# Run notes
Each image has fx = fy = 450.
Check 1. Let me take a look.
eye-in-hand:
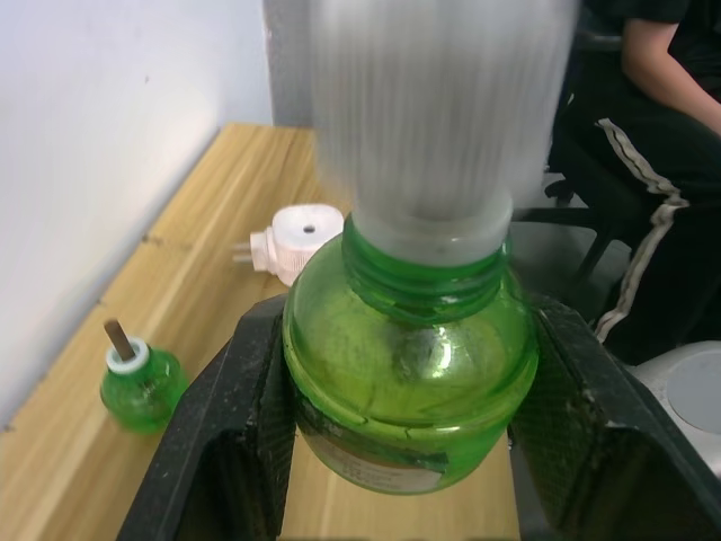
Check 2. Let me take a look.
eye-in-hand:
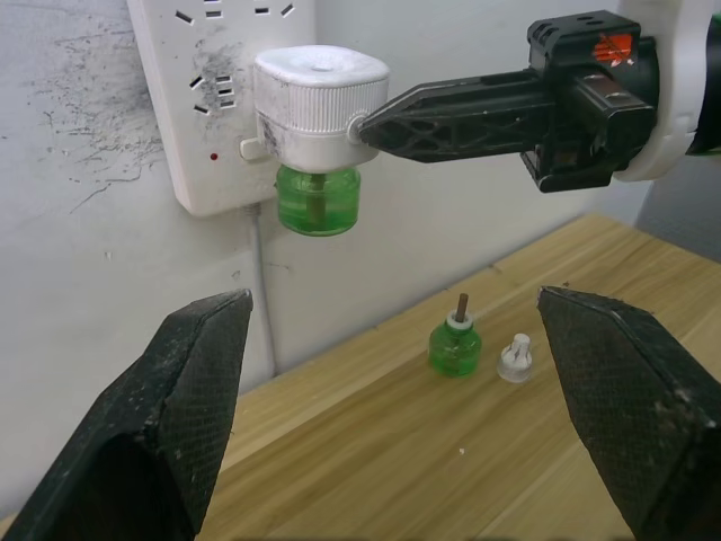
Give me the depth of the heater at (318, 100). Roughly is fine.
176 millimetres, roughly.
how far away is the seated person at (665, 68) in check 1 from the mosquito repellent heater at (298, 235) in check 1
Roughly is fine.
I'd say 878 millimetres.
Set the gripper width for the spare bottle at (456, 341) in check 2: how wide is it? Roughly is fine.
The spare bottle at (456, 341) in check 2: about 41 millimetres.
